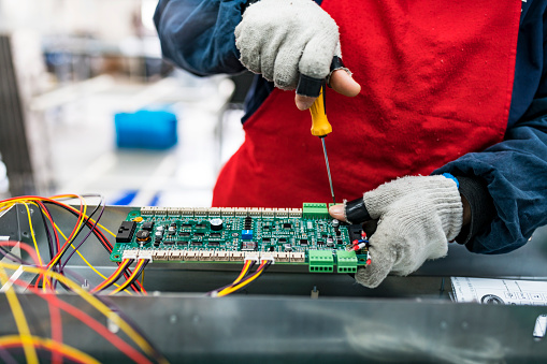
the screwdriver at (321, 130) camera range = 712 mm.
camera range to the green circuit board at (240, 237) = 660 mm.
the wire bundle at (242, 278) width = 15 mm.
